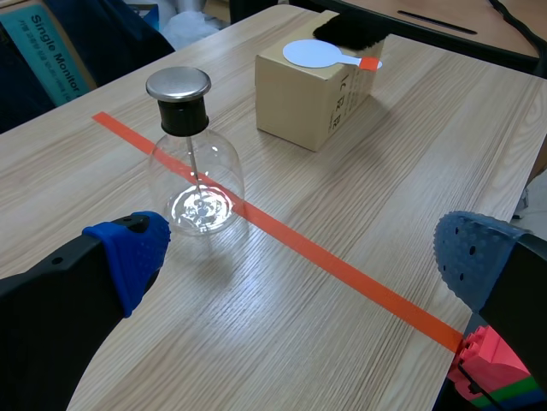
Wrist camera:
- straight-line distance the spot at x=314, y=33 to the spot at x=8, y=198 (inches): 16.2
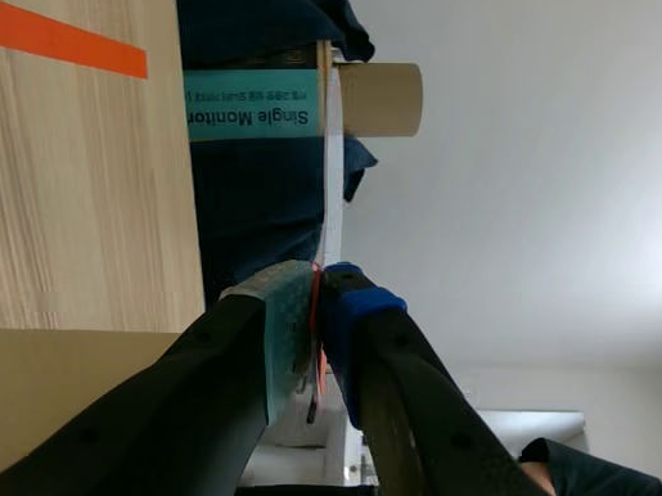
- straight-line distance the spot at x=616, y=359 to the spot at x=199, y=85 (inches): 91.8
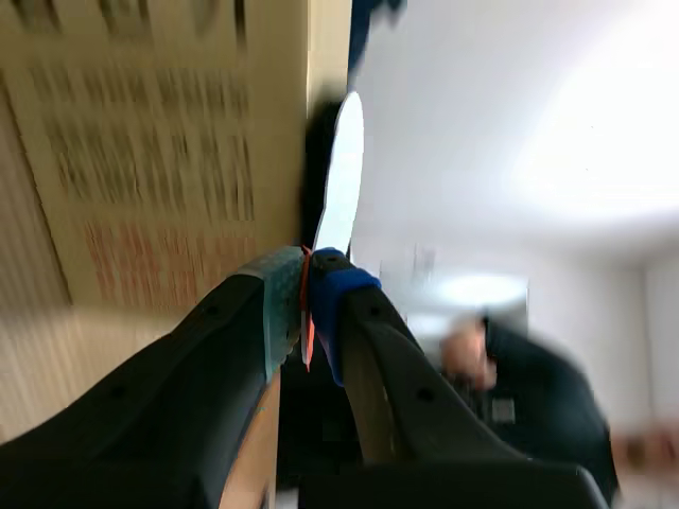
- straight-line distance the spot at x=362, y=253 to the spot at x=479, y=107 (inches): 52.9
